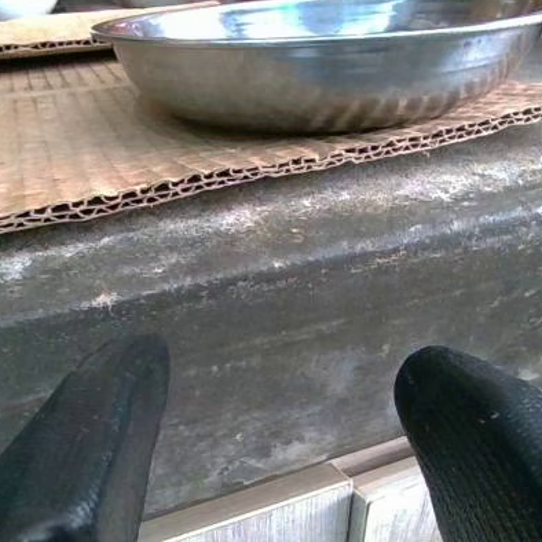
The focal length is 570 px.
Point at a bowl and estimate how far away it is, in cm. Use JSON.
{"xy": [333, 57], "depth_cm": 14.8}
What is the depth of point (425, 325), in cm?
15.9
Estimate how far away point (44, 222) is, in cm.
13.4
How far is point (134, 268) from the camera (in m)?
0.131
